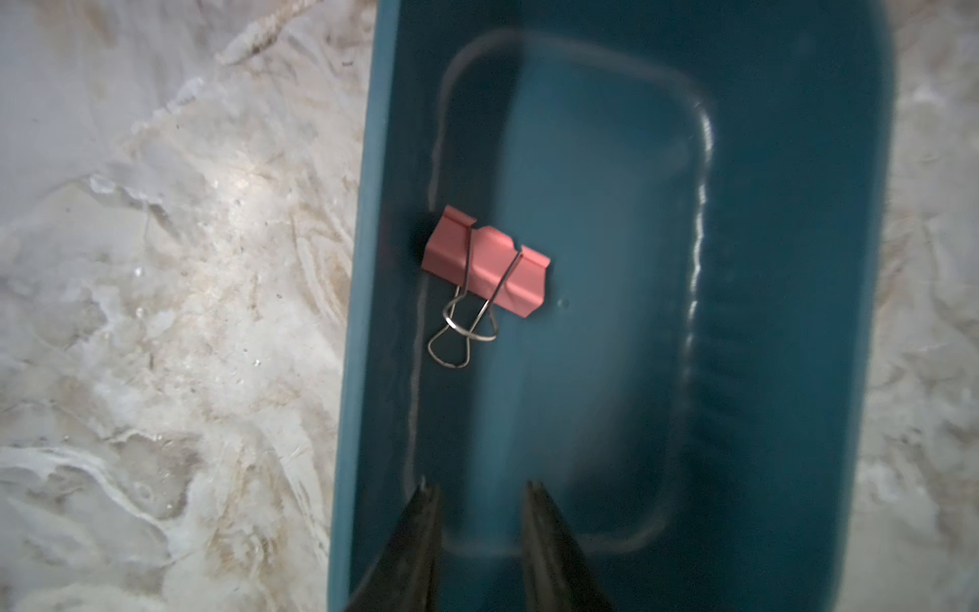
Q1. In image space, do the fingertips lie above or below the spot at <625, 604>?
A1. In the shot, the fingertips are above the spot at <625, 604>.

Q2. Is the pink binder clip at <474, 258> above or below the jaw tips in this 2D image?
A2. The pink binder clip at <474, 258> appears above the jaw tips in the 2D image.

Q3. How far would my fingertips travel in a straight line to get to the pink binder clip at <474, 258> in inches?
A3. 3.2in from the fingertips.

